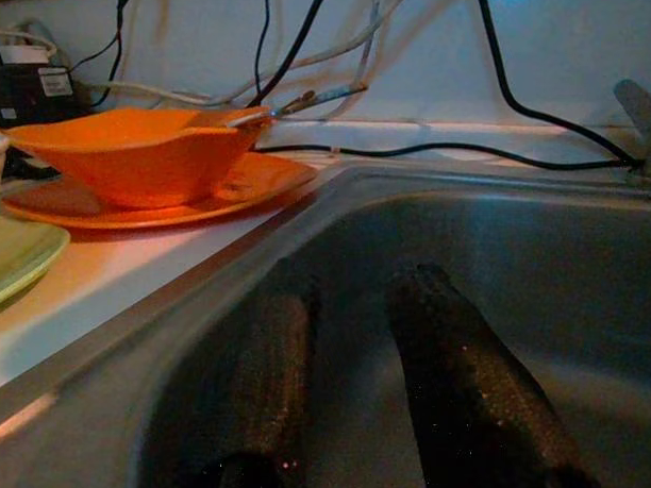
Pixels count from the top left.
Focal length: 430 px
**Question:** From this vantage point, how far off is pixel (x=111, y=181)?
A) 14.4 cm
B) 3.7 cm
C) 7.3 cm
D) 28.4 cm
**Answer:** D

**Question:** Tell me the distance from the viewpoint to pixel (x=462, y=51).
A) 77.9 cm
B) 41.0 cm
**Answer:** B

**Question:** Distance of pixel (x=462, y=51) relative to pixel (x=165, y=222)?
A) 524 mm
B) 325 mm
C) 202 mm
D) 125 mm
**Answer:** B

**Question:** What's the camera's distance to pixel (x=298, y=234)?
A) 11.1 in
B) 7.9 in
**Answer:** A

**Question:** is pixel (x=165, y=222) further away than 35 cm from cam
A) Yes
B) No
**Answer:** B

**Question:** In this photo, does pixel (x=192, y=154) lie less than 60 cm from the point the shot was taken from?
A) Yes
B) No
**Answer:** A

